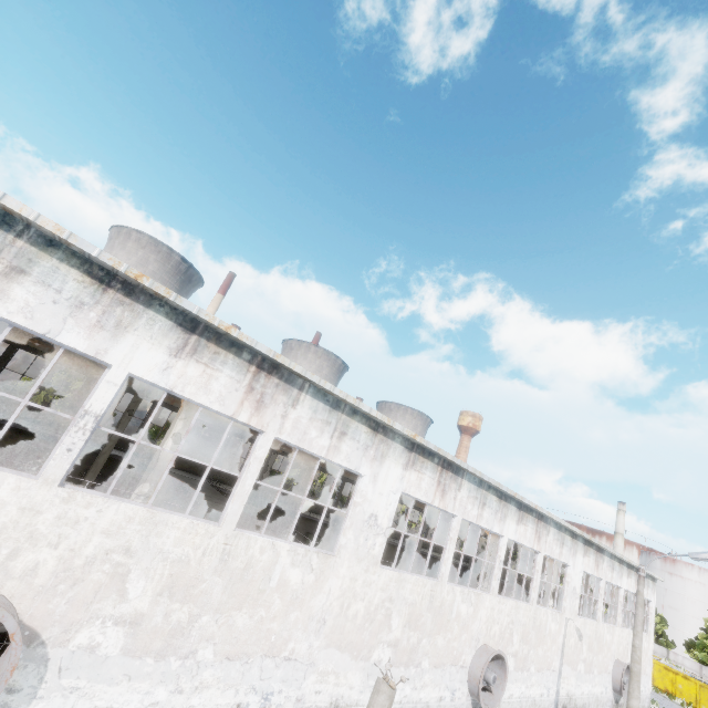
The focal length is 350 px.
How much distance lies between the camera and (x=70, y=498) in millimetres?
7395

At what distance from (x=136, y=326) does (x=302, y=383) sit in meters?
4.65

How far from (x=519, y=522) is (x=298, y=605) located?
42.2ft

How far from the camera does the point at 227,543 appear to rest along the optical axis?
927cm

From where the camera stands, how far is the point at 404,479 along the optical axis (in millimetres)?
13359

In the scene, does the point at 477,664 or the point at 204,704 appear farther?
the point at 477,664

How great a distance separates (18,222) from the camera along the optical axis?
7164 millimetres

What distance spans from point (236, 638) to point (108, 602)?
343cm

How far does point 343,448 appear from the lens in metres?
11.7

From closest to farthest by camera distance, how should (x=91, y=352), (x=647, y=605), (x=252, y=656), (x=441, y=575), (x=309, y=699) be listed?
(x=91, y=352) → (x=252, y=656) → (x=309, y=699) → (x=441, y=575) → (x=647, y=605)

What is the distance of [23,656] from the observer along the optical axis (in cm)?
682

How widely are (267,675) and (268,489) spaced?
20.1m

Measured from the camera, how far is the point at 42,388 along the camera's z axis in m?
27.3

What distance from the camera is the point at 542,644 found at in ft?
61.9

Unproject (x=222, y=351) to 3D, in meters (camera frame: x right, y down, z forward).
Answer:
(-3.52, -0.07, 9.51)

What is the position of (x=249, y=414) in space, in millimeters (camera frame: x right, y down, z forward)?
(-2909, 1678, 9852)

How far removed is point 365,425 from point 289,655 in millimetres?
6906

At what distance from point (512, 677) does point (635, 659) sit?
5389 millimetres

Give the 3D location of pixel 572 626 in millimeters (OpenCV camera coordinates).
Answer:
(13038, 16273, 21125)

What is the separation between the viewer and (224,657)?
9.05 metres

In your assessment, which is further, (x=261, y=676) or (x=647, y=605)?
(x=647, y=605)

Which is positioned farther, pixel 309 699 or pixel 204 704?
pixel 309 699

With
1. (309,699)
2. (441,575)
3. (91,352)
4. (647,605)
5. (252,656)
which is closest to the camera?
(91,352)
